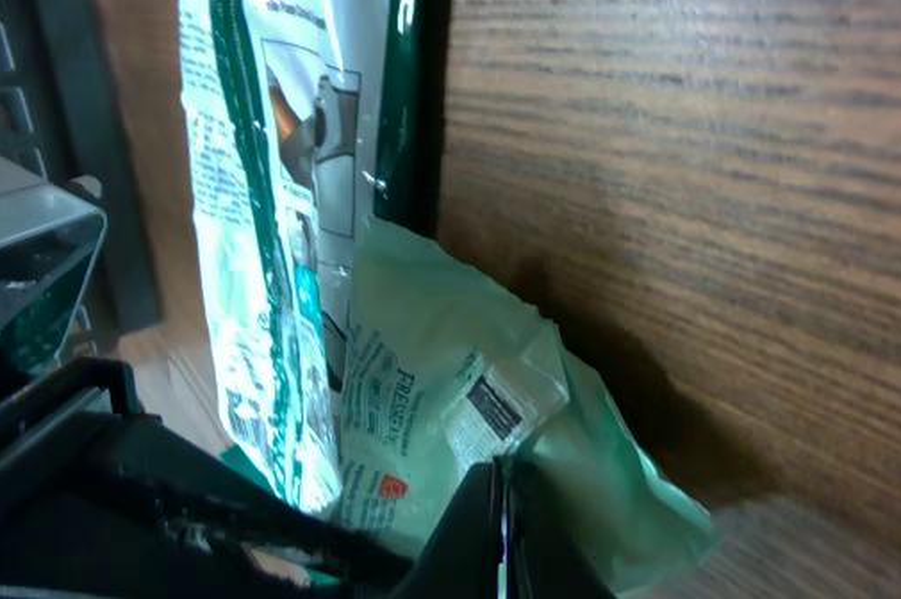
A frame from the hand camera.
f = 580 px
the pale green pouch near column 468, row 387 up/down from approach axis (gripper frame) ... up 1.3 centimetres
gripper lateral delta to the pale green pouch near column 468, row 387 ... left 0.6 centimetres
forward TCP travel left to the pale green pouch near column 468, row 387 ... 1.0 centimetres
